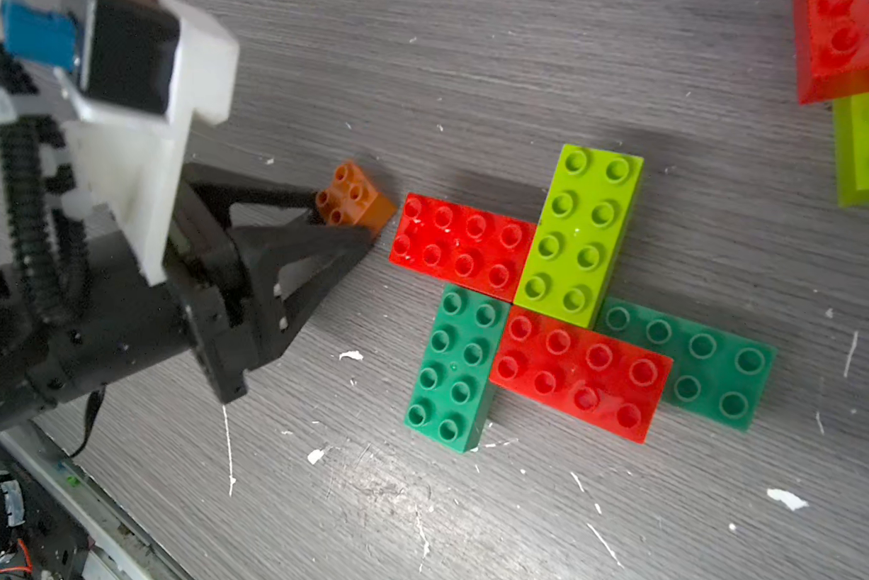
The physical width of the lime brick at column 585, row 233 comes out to 3 centimetres.
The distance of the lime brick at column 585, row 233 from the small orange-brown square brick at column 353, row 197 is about 13 centimetres.
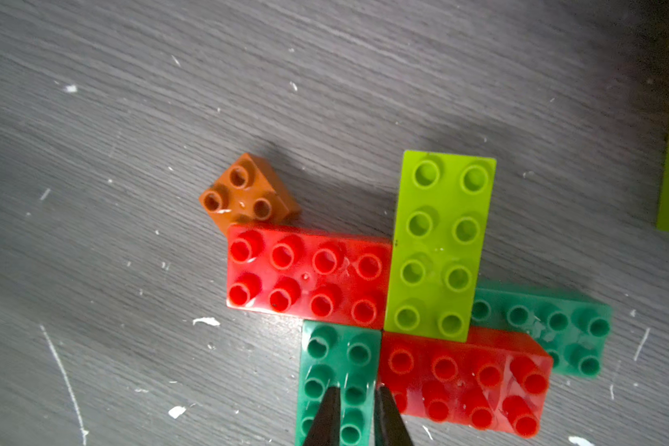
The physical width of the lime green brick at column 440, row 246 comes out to 3 centimetres.
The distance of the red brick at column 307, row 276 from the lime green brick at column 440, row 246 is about 5 centimetres.
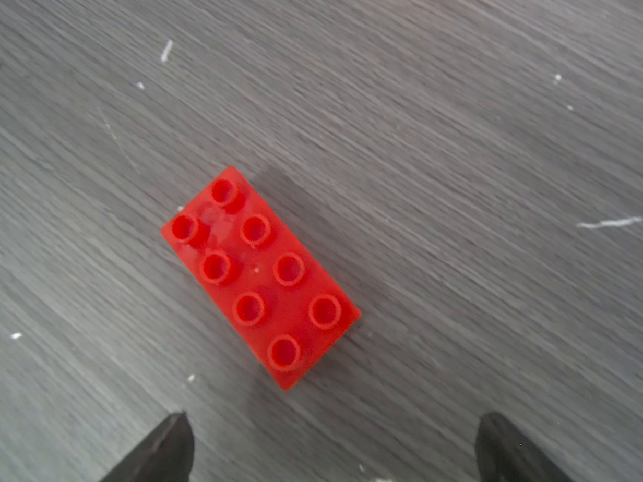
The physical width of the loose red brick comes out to 3 centimetres.
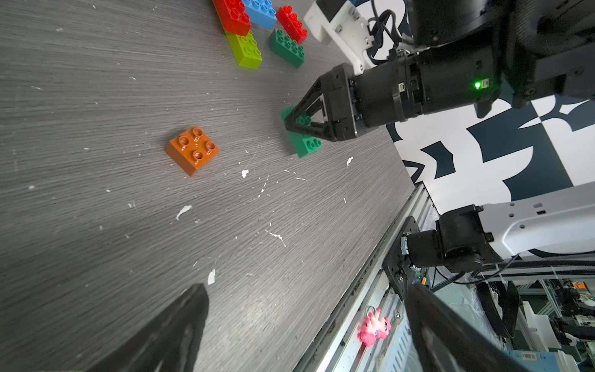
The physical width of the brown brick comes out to 4 centimetres.
